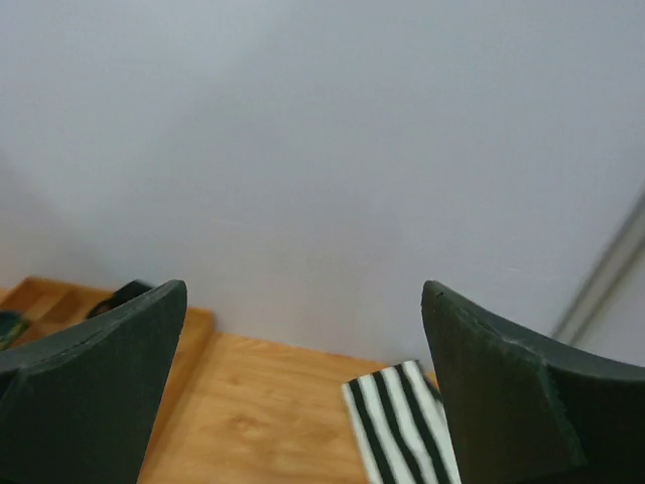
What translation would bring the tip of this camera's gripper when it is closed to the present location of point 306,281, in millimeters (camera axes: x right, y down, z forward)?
(-13, 44, 437)

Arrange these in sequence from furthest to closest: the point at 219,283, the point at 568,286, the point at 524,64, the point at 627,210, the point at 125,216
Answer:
the point at 219,283, the point at 125,216, the point at 568,286, the point at 627,210, the point at 524,64

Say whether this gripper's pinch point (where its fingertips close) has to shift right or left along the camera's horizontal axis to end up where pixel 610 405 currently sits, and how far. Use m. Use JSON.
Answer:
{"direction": "right", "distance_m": 0.047}

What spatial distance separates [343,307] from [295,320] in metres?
0.088

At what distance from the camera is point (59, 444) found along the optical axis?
0.078 meters

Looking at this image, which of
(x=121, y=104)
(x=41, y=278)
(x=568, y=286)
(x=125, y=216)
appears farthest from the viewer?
(x=41, y=278)

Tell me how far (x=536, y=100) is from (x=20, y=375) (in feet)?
1.453

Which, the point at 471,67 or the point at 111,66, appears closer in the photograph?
the point at 471,67

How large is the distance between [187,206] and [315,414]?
0.346 metres

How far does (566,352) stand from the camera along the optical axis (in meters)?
0.081

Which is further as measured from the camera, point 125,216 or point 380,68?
point 125,216

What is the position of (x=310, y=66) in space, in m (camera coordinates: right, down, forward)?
(-0.009, -0.177, 0.399)

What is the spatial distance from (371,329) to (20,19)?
1.939ft

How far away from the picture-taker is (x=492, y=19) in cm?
34.9

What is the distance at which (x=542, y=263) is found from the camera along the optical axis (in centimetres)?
49.8

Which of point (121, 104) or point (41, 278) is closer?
point (121, 104)

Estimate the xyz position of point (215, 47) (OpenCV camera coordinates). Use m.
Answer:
(-0.108, -0.198, 0.403)

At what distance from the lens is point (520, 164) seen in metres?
0.426

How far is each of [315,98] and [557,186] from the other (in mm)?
285

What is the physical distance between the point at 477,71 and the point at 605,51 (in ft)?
0.355

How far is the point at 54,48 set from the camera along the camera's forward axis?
43.2 cm

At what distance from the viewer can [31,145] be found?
1.692 ft

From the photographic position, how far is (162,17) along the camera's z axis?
0.394 metres

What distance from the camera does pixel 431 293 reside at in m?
0.140

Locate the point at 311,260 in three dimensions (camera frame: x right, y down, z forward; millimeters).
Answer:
(-11, 30, 559)

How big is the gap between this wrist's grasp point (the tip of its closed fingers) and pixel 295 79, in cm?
32.2

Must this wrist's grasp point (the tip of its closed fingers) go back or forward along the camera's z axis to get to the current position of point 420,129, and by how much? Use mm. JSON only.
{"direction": "forward", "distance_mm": 271}
